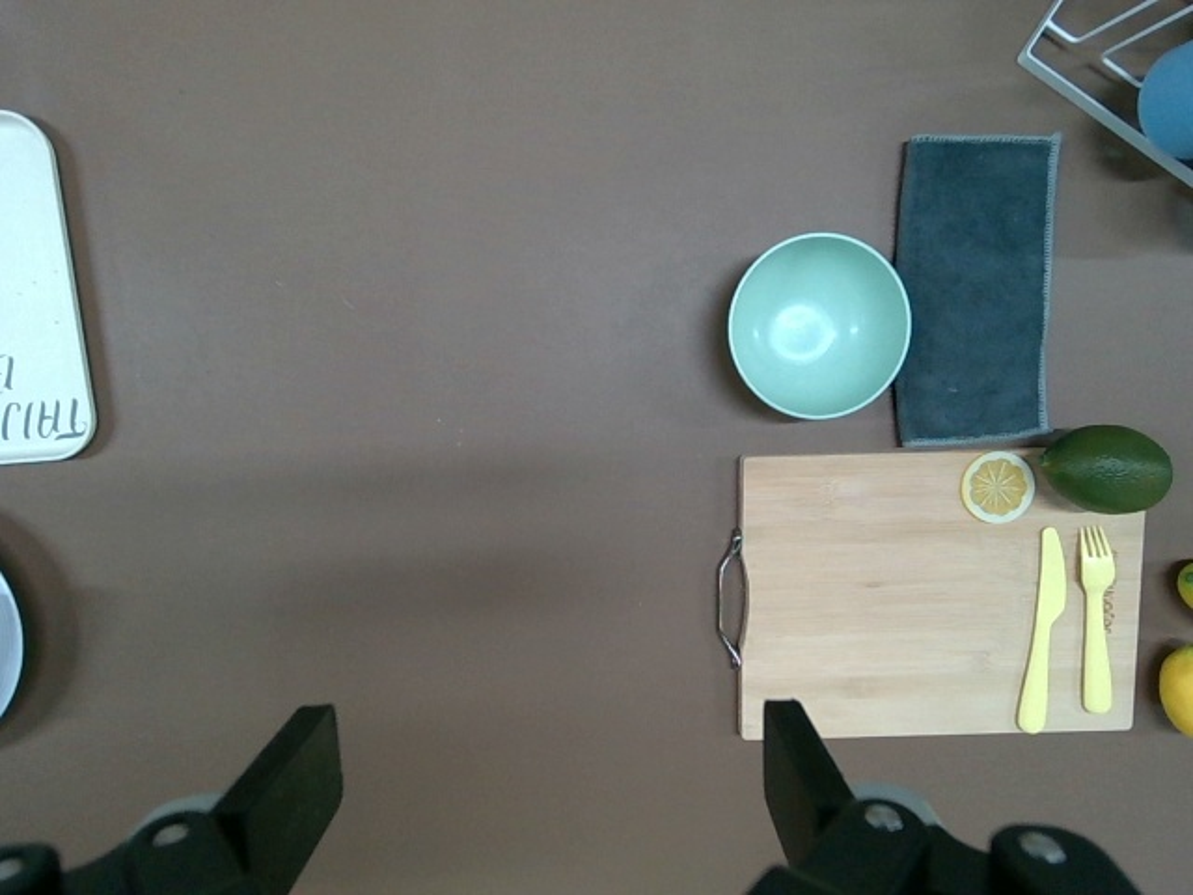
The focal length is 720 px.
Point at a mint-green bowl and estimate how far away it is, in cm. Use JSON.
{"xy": [817, 312], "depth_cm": 55.8}
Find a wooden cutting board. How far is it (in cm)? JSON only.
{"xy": [891, 605], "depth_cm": 58.5}
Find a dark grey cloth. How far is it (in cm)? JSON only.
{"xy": [979, 194], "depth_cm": 55.7}
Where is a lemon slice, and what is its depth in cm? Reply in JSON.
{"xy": [996, 483], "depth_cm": 57.2}
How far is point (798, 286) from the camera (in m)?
0.551
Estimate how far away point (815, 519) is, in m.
0.576
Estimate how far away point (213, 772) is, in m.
0.606
